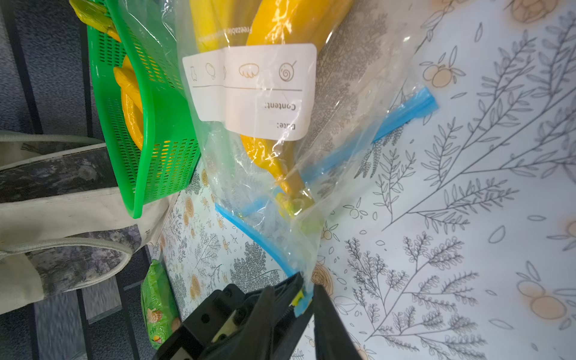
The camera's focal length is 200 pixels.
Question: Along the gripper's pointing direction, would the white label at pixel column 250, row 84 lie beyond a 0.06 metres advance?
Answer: Yes

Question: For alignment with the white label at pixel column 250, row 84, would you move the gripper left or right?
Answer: Left

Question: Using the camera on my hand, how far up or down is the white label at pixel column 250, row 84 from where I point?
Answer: 0.082 metres up

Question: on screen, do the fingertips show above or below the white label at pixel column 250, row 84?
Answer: Below

